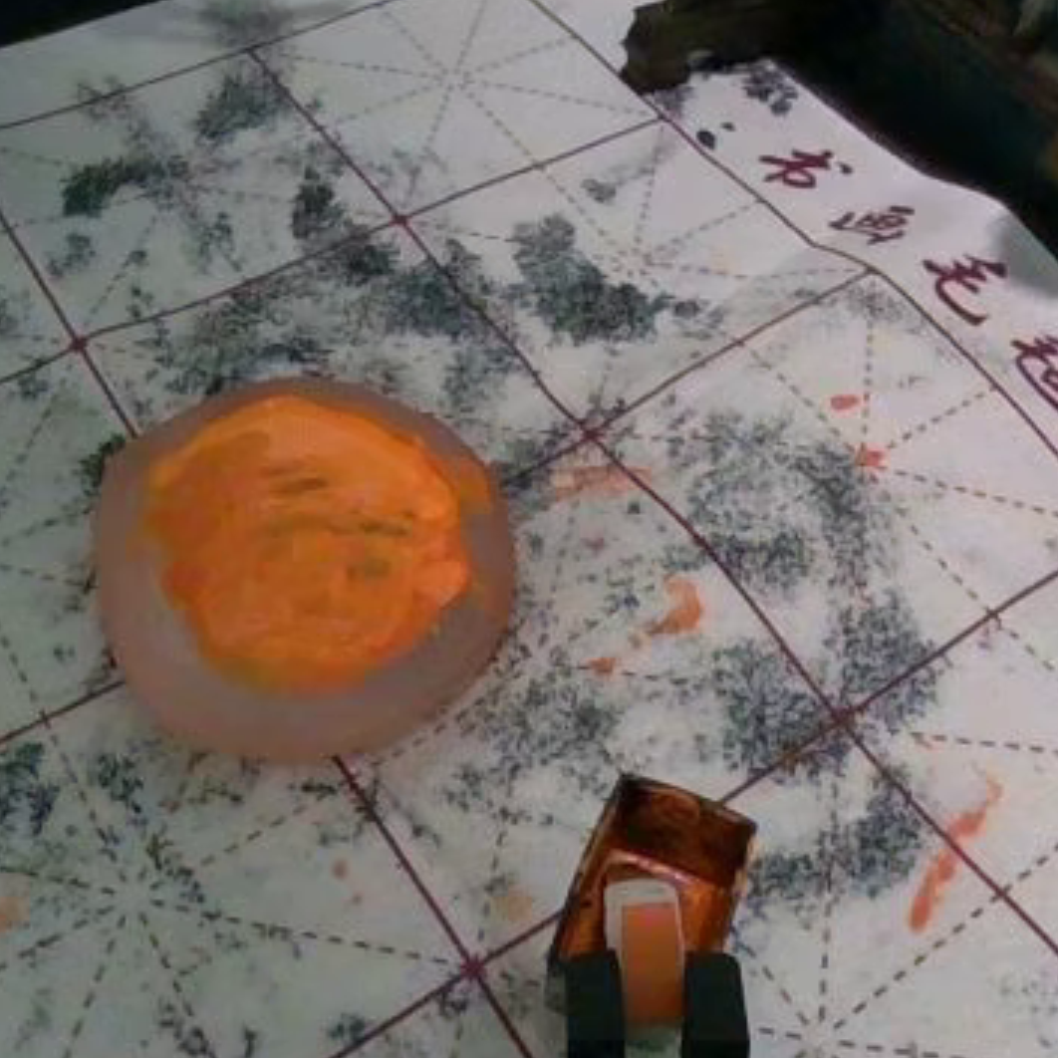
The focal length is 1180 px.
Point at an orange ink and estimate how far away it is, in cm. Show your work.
Position in the image: (309, 527)
Endpoints: (148, 514), (471, 579)
Apparent size = √((471 - 148)² + (579 - 514)²) = 329 px
Actual size ≈ 7.7 cm
Depth = focal length · actual size / apparent size = 1180 · 7.7 / 329 = 27.6 cm
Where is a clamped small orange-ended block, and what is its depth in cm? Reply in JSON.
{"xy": [641, 847], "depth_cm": 21.2}
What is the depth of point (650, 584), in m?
0.28
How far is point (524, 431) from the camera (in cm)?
30.8
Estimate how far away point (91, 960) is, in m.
0.23
